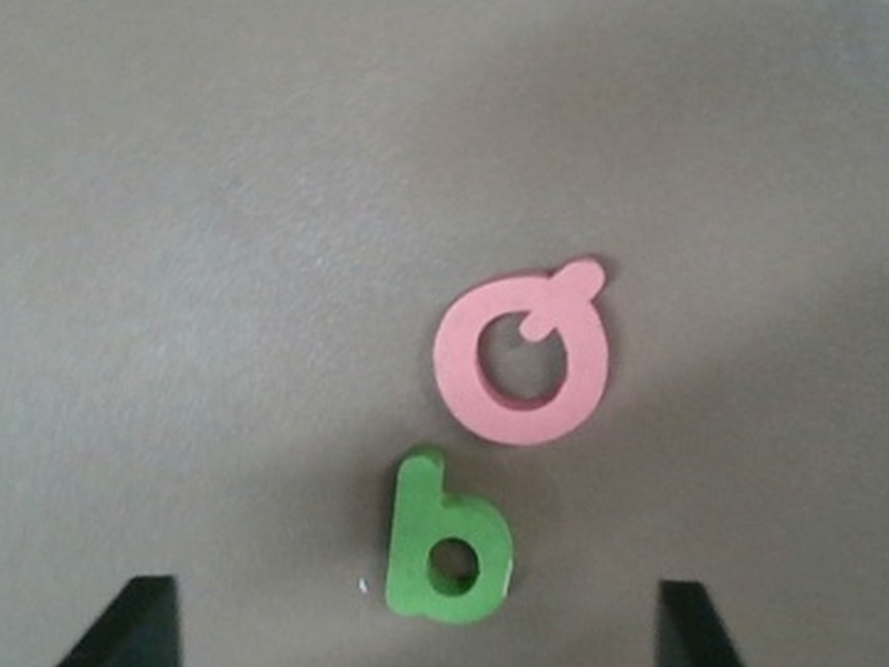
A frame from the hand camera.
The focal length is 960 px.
For the fingertips to be even with the small green foam letter at (432, 518), the arm must advance 22 millimeters.
For the arm to point straight at the small green foam letter at (432, 518), its up/down shift in the gripper's own frame is 15 millimeters up.
The lateral shift required before the jaws line up with the small green foam letter at (432, 518) is 2 millimeters right.
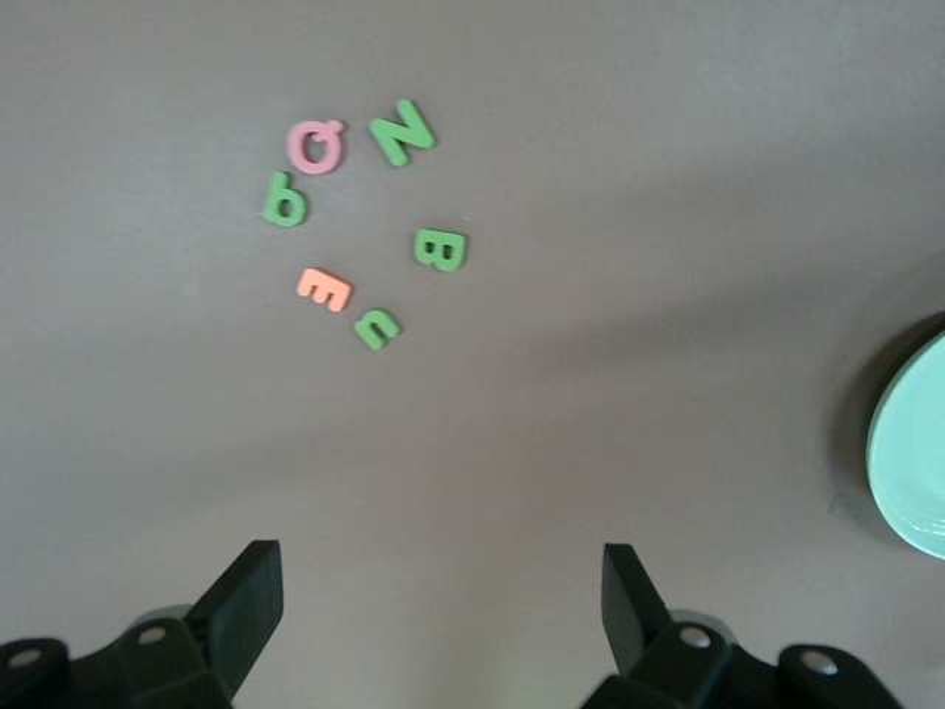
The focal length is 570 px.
For the fingertips to be even with the small green foam letter at (392, 133), the arm must advance 209 millimeters.
For the arm to point straight at the small green foam letter at (392, 133), its up/down shift in the gripper's own frame is 186 millimeters up.
The lateral shift required before the jaws line up with the pink letter at (327, 133) is 84 millimeters left.
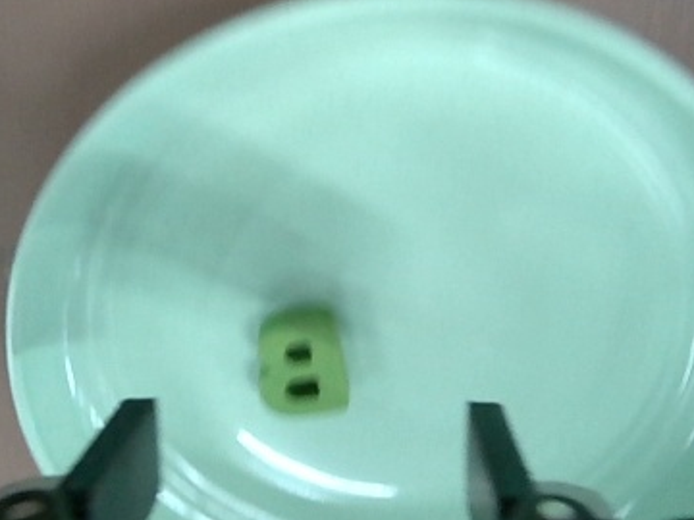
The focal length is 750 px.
For the fingertips to be even with the green plate at (529, 218), the arm must advance 36 millimeters.
For the arm to point straight at the green plate at (529, 218), its up/down shift in the gripper's own frame is 49 millimeters up.
The lateral shift required before the jaws line up with the green plate at (529, 218) is 55 millimeters right.
